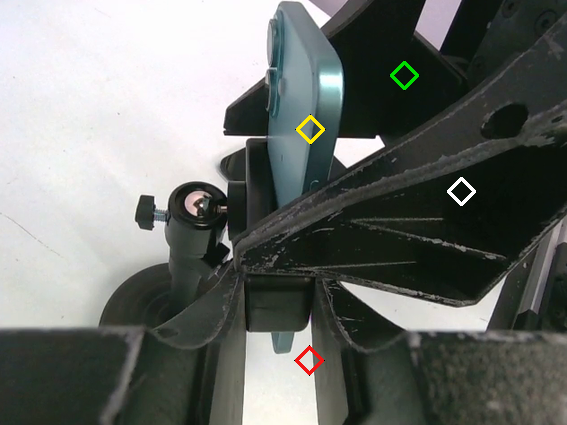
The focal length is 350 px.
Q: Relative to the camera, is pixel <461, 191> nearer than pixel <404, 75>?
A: yes
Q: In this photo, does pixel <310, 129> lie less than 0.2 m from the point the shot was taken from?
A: yes
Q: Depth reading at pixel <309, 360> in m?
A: 0.046 m
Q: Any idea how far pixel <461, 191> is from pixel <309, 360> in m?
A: 0.063 m
